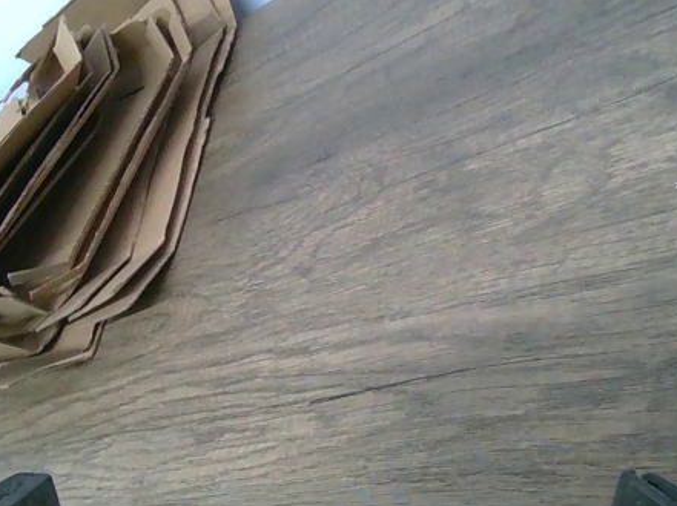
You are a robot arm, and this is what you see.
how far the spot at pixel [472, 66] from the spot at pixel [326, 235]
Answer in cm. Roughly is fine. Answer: approx. 12 cm
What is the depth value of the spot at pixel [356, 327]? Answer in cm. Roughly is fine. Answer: approx. 27 cm
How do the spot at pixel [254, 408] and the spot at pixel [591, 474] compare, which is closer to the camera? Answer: the spot at pixel [591, 474]
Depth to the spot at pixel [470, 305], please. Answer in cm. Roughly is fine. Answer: approx. 24 cm
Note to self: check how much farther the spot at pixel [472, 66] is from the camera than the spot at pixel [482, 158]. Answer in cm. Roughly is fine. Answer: approx. 4 cm
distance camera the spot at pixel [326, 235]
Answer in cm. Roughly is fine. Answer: approx. 32 cm
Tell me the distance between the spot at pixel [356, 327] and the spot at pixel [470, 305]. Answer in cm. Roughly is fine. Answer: approx. 6 cm
